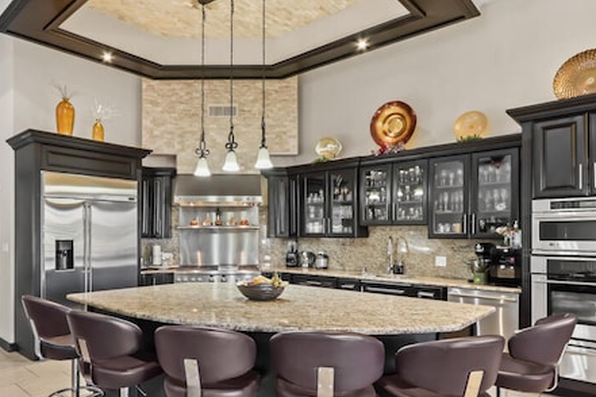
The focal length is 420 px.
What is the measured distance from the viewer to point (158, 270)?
567 cm

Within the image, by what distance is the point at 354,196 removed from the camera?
18.6 feet

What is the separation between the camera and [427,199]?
5098 millimetres

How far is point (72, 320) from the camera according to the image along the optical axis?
2200 millimetres

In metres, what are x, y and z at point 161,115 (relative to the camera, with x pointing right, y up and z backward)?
(-2.01, 1.21, -6.10)

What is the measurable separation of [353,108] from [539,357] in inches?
170

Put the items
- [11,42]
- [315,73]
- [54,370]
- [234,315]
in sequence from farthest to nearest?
[315,73] → [11,42] → [54,370] → [234,315]

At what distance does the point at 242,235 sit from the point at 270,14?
3.10 m

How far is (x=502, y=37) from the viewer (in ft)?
16.8

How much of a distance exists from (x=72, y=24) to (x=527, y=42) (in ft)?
17.2

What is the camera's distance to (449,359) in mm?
1899

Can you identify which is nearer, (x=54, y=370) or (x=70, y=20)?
(x=54, y=370)

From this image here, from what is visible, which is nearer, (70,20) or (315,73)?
(70,20)

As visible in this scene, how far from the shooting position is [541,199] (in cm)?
412

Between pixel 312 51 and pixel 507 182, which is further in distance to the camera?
pixel 312 51

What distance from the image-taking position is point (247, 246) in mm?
6440

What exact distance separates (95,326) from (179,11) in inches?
180

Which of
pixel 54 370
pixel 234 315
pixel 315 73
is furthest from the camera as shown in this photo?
pixel 315 73

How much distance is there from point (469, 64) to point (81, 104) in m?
4.86

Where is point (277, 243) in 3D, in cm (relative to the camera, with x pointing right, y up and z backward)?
(-33, -71, -652)

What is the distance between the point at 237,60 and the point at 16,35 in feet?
9.25

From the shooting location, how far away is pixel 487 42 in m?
5.20

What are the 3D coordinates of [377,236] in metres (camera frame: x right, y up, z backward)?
(1.05, -0.53, -5.83)
